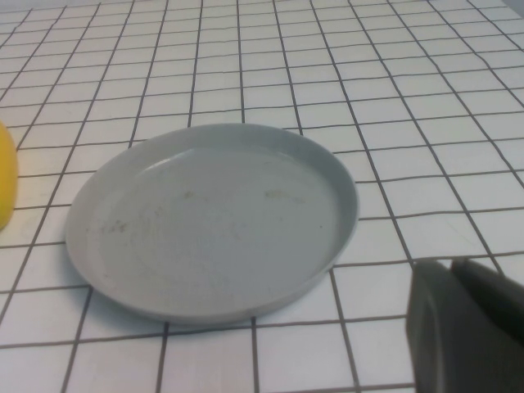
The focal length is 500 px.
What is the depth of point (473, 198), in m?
0.341
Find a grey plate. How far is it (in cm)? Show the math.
Location: (213, 220)
Edge pixels: (65, 223), (356, 223)
Apparent size = 356 - 65 = 291 px
True size: about 18.5 cm
Distance from the camera = focal length * true size / apparent size = 500 * 18.5 / 291 = 31.8 cm
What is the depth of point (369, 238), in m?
0.316
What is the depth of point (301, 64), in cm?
52.0
